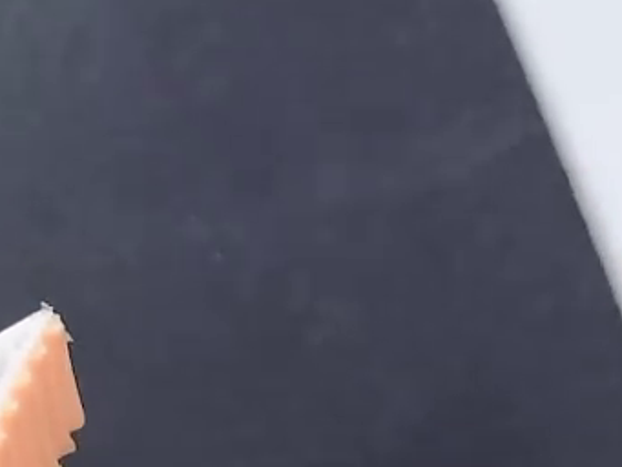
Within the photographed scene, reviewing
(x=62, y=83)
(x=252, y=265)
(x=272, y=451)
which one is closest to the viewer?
(x=272, y=451)

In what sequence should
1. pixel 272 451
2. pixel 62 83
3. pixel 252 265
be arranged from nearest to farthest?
pixel 272 451 < pixel 252 265 < pixel 62 83

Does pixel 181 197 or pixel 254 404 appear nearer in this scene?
pixel 254 404

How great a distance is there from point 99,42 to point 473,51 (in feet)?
0.723

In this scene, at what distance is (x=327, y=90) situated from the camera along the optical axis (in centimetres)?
55.4

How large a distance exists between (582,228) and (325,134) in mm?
145

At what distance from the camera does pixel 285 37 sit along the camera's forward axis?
0.575m

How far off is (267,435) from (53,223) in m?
0.160

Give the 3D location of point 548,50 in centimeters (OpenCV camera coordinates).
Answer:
(14.1, -11.0, 58.5)

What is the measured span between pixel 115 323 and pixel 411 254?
15.0 centimetres

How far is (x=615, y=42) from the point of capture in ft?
1.939

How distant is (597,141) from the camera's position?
54.8 centimetres

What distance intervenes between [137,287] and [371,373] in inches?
4.77

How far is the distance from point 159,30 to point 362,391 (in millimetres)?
254

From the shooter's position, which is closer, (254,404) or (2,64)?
(254,404)

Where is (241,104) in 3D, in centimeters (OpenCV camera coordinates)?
(-3.8, -7.0, 54.8)

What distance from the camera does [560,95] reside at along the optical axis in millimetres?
566

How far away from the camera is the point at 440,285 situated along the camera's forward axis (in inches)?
19.19

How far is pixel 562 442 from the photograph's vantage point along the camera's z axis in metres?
0.443

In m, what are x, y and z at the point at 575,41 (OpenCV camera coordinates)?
(0.160, -0.117, 0.590)

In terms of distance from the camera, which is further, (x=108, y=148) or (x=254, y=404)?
(x=108, y=148)

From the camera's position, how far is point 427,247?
49.9cm

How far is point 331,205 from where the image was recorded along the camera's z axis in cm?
51.2
